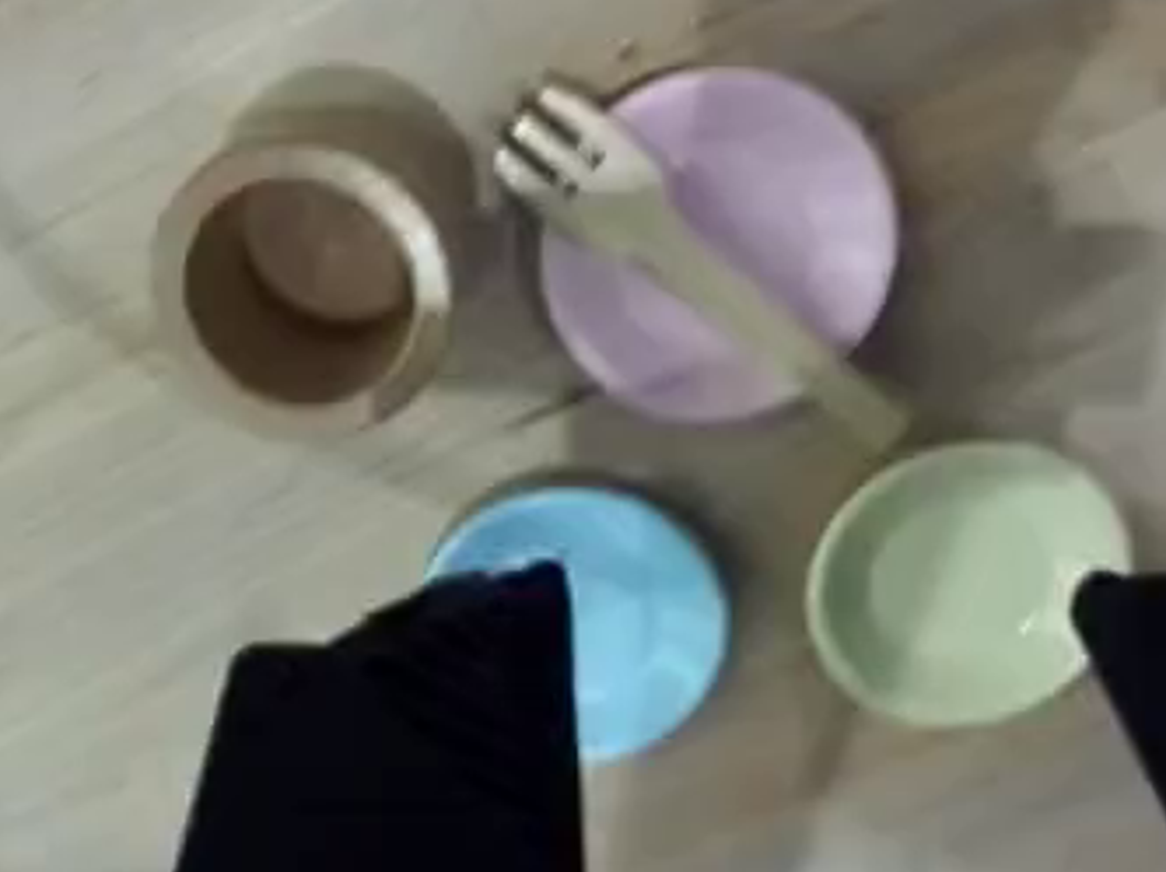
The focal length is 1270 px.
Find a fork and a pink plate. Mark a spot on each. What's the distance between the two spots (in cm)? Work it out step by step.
Fork: pixel (575, 166), depth ≈ 27.1 cm
Pink plate: pixel (772, 162), depth ≈ 28.0 cm
Gap in the image plane ≈ 4.3 cm
Depth gap = 28.0 - 27.1 = 0.9 cm
Straight-line distance = √(gap in the image plane² + depth gap²) = √(4.3² + 0.9²) = 4.4 cm
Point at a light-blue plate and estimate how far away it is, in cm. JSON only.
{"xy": [593, 530], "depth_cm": 31.6}
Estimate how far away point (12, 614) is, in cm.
33.2
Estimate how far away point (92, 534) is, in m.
0.323
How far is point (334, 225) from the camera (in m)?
0.270
